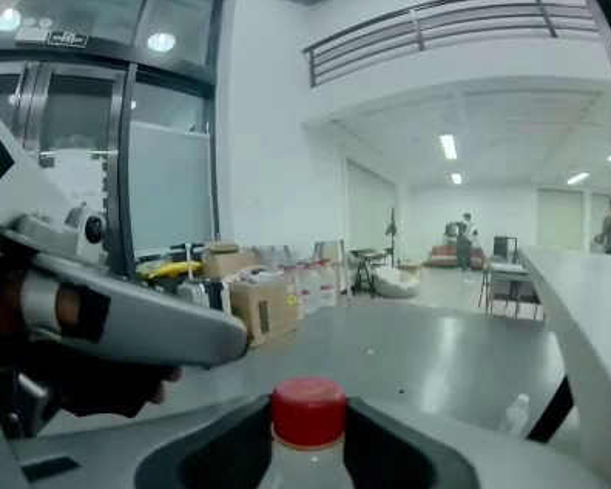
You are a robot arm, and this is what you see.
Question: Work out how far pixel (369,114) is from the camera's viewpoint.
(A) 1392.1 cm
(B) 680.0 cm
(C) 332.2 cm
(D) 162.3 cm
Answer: C

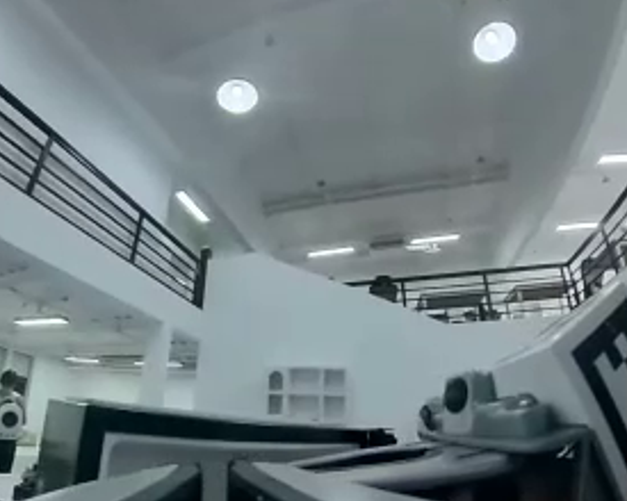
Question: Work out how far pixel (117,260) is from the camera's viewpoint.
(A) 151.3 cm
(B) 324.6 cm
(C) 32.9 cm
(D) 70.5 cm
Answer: B

